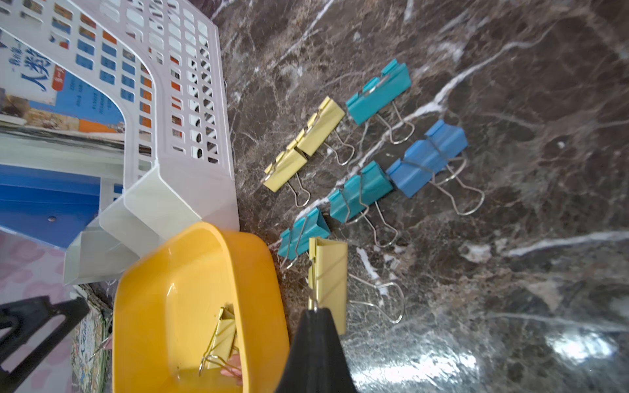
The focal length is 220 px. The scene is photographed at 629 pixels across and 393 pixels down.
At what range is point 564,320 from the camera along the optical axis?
12.1 centimetres

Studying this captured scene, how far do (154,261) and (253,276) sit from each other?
0.513ft

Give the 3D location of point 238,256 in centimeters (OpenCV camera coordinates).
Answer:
(-6.1, 4.6, 18.3)

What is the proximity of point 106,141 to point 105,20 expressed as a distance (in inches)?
4.79

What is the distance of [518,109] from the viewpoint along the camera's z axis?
0.142 metres

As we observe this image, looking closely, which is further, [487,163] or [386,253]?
[386,253]

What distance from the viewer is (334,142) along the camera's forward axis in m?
0.214

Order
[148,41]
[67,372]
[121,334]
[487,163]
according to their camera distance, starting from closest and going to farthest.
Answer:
[487,163], [148,41], [121,334], [67,372]

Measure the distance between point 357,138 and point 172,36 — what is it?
268mm

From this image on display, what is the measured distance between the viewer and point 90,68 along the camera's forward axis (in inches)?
10.34

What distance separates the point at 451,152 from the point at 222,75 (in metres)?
0.325

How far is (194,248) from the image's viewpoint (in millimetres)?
263

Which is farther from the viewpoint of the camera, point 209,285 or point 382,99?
point 209,285

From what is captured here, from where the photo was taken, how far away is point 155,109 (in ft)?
0.752

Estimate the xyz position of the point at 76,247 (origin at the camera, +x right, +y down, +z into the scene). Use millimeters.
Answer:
(-394, 78, 367)

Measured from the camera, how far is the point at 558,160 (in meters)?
0.130

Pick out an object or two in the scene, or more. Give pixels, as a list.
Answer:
- single yellow clip [328,278]

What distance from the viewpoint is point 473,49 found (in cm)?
16.0
